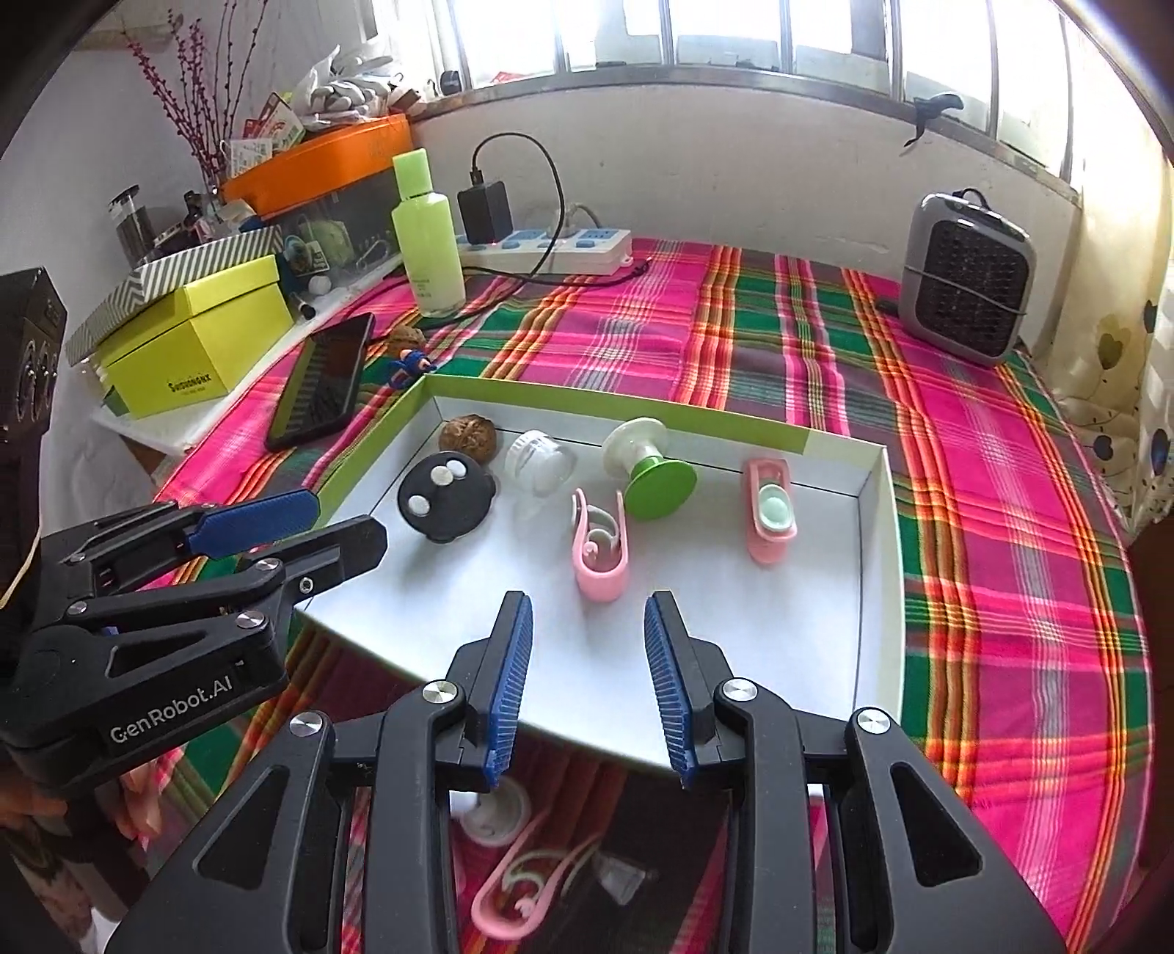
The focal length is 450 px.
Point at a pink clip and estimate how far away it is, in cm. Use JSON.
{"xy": [601, 534], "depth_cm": 18.1}
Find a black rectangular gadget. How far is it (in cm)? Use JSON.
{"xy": [315, 405], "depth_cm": 28.5}
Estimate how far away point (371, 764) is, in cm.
6.3
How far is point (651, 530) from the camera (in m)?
0.197
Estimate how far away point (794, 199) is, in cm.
42.0
